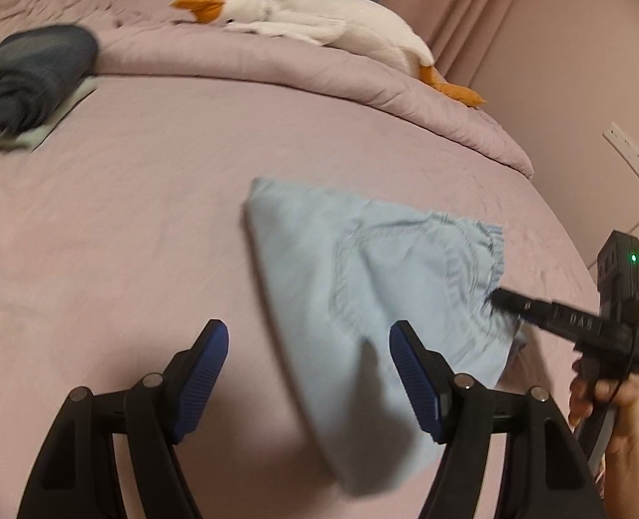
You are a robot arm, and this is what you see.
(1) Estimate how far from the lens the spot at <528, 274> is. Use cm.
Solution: Roughly 34.4 centimeters from the viewpoint.
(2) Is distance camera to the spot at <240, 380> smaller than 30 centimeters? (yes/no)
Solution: yes
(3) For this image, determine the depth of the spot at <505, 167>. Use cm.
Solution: It's 65.9 centimeters away.
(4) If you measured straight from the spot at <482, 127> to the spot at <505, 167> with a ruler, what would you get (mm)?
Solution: About 149 millimeters apart.
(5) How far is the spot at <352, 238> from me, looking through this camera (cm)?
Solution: Depth: 18.6 centimeters.
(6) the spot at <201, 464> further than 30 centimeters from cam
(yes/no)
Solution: no
